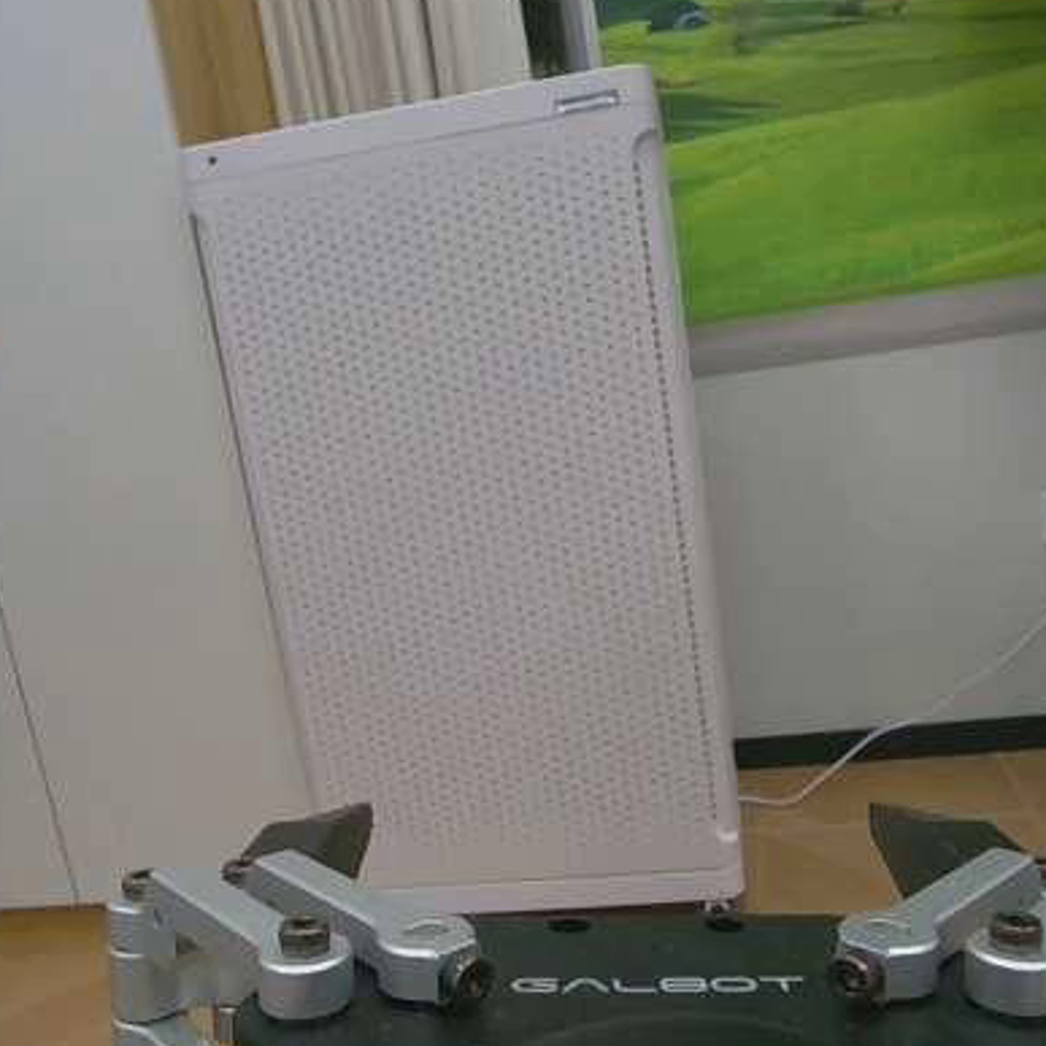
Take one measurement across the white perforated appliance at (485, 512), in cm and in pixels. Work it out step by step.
Actual span ≈ 54.2 cm
Endpoints: (262, 550), (697, 477)
Apparent span = √((697 − 262)² + (550 − 477)²) = 441 px
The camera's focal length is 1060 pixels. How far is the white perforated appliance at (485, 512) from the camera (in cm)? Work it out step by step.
Distance from the camera = focal length × actual span ÷ apparent span = 1060 × 54.2 ÷ 441 = 130.3 cm
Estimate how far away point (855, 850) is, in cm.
152.8
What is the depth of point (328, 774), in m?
1.38
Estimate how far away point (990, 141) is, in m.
1.56
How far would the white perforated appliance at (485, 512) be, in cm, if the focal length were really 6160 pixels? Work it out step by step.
Distance from the camera = focal length × actual span ÷ apparent span = 6160 × 54.2 ÷ 441 = 757.1 cm
